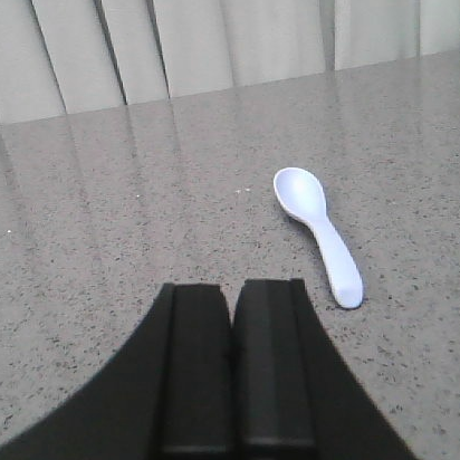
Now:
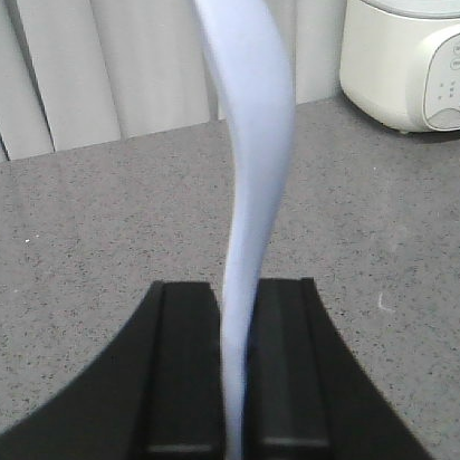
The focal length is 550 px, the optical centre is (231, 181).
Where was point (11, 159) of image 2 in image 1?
[129, 103]
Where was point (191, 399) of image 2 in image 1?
on the gripper
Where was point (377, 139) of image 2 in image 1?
out of view
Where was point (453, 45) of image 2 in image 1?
out of view
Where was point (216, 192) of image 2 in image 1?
[330, 111]
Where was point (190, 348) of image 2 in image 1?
on the gripper
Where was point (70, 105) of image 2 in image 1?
[186, 48]
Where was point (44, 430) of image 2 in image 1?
on the gripper
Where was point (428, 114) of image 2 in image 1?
out of view
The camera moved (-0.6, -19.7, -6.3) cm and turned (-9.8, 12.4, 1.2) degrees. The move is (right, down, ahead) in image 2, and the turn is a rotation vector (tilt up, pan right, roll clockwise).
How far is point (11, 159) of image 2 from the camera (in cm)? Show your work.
Match in image 1: (129, 103)
Lens distortion: small
With the camera's turn undone = (129, 103) rotated by (9.8, -12.4, -1.2) degrees = (-12, -2)
Parallax in y = -2 - 159 = -161 px
Pixels from centre = -2 - 181 = -183 px
Depth = (focal length * move down - pixels from centre * move ahead) / parallax = (550 * (-19.7) - (-183) * (-6.3)) / (-161) = (-10835 - 1152.9) / (-161) = -11987.9 / (-161) = 74.5 cm
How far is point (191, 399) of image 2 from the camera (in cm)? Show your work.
Match in image 1: it moves with the camera, so can't triangulate
Depth by eye: about 8.3 cm
